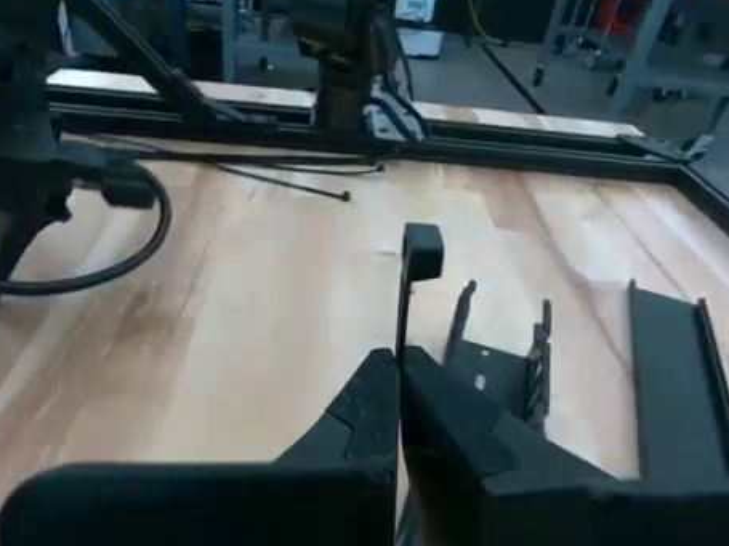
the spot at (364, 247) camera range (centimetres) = 39.9
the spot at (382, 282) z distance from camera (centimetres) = 36.5
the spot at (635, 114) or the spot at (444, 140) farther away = spot at (635, 114)
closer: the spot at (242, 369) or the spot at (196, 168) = spot at (242, 369)
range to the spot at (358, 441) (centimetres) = 6.4
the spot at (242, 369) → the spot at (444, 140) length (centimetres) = 35.0
